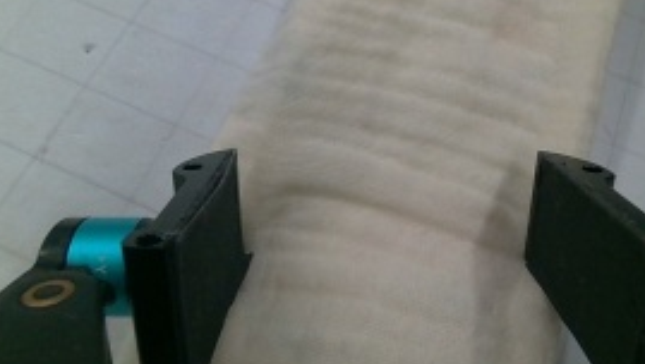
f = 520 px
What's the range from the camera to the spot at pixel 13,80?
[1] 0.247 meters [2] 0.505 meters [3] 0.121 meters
3
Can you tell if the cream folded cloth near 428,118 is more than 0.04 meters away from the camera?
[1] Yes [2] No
1
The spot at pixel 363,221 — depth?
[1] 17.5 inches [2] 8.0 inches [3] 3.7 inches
3
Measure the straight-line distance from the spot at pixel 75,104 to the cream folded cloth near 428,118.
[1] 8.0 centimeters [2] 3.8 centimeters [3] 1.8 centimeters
1
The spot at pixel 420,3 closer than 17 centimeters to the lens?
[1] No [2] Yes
2
